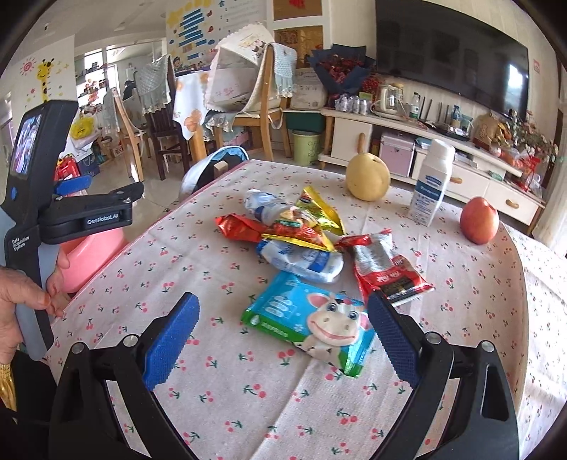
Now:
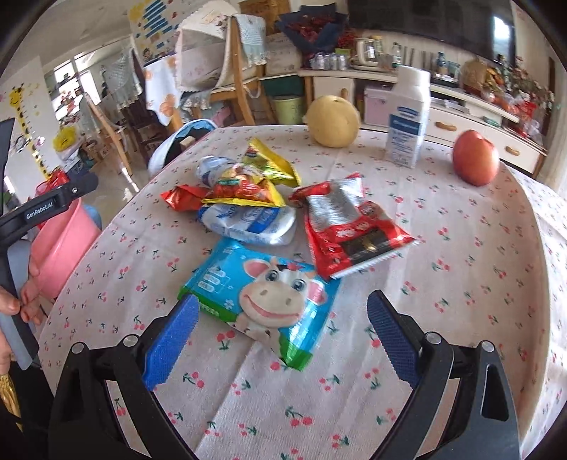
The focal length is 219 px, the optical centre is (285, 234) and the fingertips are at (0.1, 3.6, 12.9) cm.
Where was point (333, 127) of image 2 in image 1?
[370, 184]
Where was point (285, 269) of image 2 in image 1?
[341, 303]
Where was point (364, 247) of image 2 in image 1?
[398, 290]
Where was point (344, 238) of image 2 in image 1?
[382, 282]
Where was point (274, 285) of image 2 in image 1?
[333, 314]
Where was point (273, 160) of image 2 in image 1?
[323, 208]
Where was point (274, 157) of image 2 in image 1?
[324, 206]
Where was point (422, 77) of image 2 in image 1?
[449, 152]
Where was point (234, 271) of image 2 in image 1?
[300, 301]
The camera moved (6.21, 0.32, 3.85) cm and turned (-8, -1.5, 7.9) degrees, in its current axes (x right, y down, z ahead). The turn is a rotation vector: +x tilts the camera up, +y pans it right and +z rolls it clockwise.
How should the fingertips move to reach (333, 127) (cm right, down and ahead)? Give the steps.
Match in image 1: (370, 184)
Lens distortion: noticeable, but triangulation still works here
Without the rotation = (370, 184) rotated by (8, 1.5, -7.9) degrees = (371, 137)
Disparity in x = 371 - 333 = 38 px
Pixels from centre = 371 - 285 = 86 px
Depth = (focal length * move right - pixels from centre * move ahead) / disparity = (219 * 6.21 - 86 * 3.85) / 38 = (1359.99 - 331.1) / 38 = 1028.89 / 38 = 27.1 cm
Right of the camera: about 6.7 cm
Down from the camera: about -14.7 cm
From the fingertips = (right, down, depth) - fingertips = (6.7, -14.7, 27.1) - (0.1, 3.6, 12.9) = (6.6, -18.3, 14.2) cm
Between the fingers? no
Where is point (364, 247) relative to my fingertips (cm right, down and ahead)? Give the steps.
Match in image 1: (398, 290)
Lens distortion: too large to triangulate
Estimated depth: about 15.0 cm
Right of the camera: about 5.7 cm
Down from the camera: about 0.9 cm
From the fingertips = (right, down, depth) - fingertips = (5.7, 0.9, 15.0) - (0.1, 3.6, 12.9) = (5.6, -2.7, 2.1) cm
Between the fingers? no
